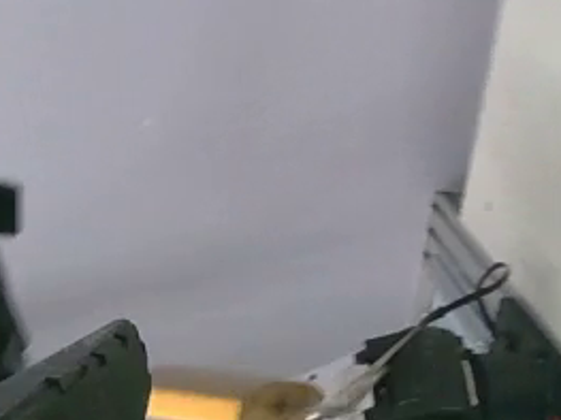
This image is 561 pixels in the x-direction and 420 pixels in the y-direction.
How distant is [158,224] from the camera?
869mm

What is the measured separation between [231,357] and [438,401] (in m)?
0.410

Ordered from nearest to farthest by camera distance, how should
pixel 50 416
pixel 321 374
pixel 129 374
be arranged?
pixel 50 416 < pixel 129 374 < pixel 321 374

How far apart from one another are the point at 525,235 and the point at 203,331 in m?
0.394

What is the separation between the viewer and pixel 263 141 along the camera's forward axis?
851 millimetres

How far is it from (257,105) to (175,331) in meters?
0.266

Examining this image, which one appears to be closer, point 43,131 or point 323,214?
point 43,131

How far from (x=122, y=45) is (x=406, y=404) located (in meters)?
0.428

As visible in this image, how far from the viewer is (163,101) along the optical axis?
81.9 centimetres

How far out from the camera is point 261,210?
2.892ft

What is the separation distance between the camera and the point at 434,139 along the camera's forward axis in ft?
2.885

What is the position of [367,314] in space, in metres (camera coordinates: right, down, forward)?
(0.102, 0.121, 0.955)

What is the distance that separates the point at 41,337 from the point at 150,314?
0.364 feet

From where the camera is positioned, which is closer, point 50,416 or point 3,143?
point 50,416

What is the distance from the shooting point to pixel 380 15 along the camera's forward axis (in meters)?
0.818

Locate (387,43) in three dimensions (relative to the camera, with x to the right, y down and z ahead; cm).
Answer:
(10.8, -16.6, 83.1)

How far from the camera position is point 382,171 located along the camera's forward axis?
88.6 cm

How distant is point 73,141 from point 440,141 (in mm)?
370

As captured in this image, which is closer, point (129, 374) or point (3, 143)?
point (129, 374)

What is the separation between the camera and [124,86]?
0.808 m

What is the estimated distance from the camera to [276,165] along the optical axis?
2.835 feet

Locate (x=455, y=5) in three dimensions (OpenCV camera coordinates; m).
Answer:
(0.176, -0.206, 0.825)

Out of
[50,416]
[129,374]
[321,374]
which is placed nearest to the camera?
[50,416]
